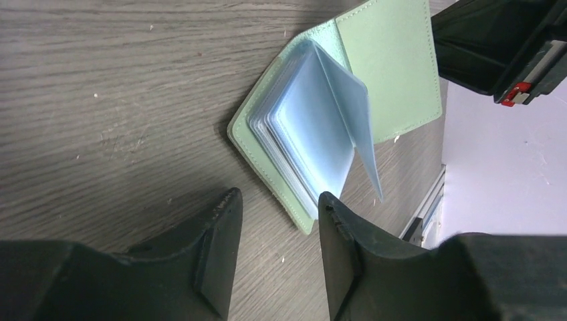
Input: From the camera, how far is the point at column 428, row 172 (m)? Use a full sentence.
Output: Judging by eye, the point at column 428, row 172 is 0.509 meters from the camera.
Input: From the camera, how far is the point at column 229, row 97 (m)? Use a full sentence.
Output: Judging by eye, the point at column 229, row 97 is 0.140 meters from the camera.
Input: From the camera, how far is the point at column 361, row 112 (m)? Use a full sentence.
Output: Judging by eye, the point at column 361, row 112 is 0.177 meters from the camera.
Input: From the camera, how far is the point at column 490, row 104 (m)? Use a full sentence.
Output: Judging by eye, the point at column 490, row 104 is 0.533 meters from the camera.
